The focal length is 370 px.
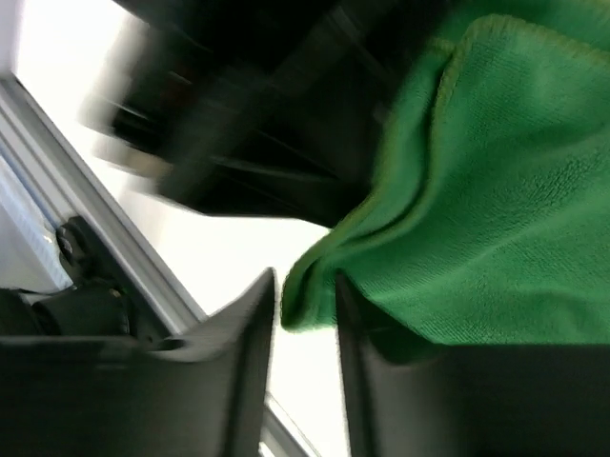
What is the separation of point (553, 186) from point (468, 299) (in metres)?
0.064

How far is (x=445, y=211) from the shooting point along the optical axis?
0.174 m

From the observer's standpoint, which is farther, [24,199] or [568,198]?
[24,199]

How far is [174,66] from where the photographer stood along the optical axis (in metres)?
0.091

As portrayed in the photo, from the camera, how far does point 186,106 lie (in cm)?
9.6

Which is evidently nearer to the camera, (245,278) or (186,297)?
(245,278)

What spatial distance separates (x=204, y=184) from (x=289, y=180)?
30 mm

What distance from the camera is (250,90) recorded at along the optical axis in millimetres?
91

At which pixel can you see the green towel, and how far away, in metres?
(515, 190), 0.153 metres

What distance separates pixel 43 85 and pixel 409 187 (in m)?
0.386

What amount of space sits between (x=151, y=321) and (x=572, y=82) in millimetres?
341

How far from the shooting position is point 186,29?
3.36 inches

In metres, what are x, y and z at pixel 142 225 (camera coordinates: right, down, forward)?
(-0.143, 0.000, 0.329)

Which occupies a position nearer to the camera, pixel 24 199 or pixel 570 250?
pixel 570 250

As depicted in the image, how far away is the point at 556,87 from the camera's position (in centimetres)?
14.1

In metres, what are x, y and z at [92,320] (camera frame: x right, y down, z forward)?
(-0.180, 0.081, 0.315)

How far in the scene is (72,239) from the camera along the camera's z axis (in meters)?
0.374

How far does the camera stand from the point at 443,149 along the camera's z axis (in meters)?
0.169
